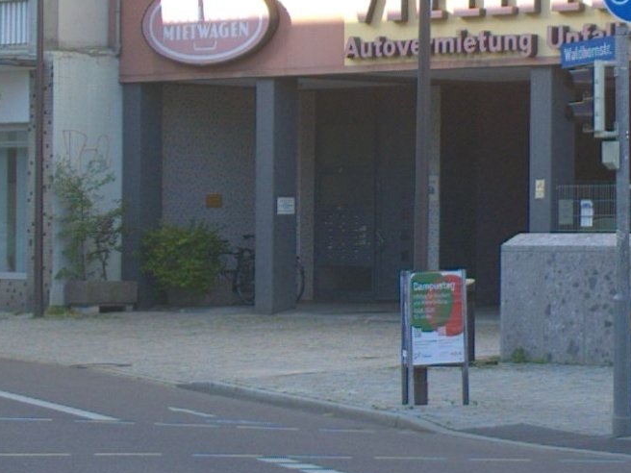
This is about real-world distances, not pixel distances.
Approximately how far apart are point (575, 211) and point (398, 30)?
13.9 feet

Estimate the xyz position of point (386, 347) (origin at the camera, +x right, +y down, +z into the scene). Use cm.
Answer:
(99, 154, 4614)

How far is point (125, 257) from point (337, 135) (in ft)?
16.6

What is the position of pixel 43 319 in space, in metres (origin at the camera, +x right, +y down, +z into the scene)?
(-4.28, 1.30, 51.78)

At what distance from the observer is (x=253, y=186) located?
5342 cm

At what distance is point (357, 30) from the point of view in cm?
4833

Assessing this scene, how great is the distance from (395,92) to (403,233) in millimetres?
5673

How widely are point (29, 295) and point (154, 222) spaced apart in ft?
8.21

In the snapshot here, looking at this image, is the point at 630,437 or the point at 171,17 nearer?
the point at 630,437

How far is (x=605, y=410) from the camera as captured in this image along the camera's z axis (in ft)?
107

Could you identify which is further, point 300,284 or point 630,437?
point 300,284

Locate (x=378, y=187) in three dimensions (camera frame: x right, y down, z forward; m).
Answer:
(1.01, -0.78, 53.29)

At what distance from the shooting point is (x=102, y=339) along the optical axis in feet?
163

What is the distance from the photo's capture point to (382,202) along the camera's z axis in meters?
55.2

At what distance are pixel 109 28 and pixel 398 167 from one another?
6.55 metres

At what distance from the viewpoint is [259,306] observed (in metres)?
51.6

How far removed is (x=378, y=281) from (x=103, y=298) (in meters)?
5.04

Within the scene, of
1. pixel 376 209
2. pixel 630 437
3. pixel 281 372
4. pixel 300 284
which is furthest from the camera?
pixel 376 209

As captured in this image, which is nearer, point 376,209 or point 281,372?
point 281,372

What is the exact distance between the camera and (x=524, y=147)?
5253cm

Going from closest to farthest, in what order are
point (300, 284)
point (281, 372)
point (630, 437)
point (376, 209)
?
1. point (630, 437)
2. point (281, 372)
3. point (300, 284)
4. point (376, 209)

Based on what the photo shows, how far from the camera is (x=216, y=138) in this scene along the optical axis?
173 ft

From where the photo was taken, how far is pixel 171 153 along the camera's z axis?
169ft
